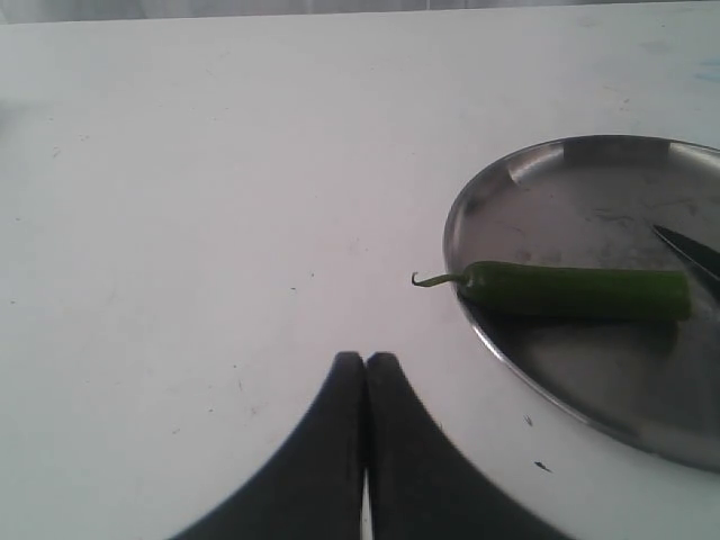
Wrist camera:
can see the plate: Yes.
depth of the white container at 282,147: Not in frame.
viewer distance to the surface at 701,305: 29.6 cm.
